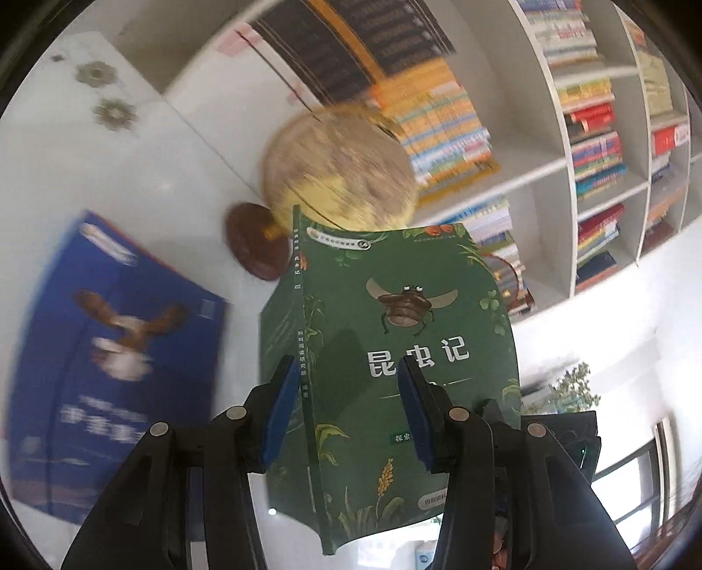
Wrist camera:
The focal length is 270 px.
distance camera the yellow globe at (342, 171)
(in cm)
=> 25.0 cm from the camera.
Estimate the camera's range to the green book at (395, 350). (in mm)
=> Close to 170 mm.
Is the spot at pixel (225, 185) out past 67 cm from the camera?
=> no
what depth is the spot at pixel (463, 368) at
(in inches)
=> I'd estimate 6.5 in.
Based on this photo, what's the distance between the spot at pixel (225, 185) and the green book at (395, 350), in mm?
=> approx 376 mm
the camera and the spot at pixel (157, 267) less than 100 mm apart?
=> no
